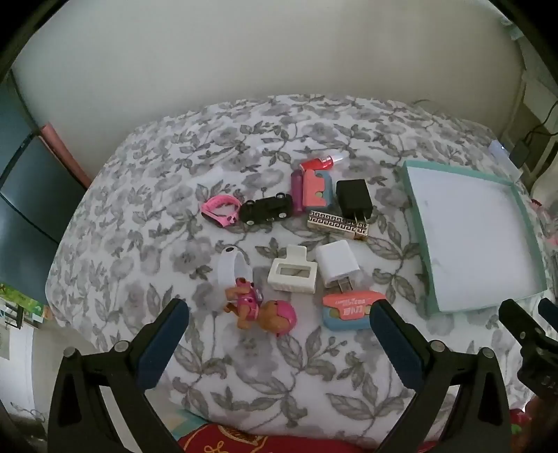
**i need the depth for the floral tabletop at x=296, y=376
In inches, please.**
7.9 in.

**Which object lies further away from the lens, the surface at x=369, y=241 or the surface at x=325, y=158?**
The surface at x=325, y=158.

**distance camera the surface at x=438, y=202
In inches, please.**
10.5 in.

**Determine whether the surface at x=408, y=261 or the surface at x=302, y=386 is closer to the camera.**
The surface at x=302, y=386.

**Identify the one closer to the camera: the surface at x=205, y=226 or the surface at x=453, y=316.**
The surface at x=453, y=316.

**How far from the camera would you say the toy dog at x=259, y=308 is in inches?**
8.6 in.

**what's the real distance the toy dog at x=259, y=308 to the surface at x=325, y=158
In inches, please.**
9.7 in.

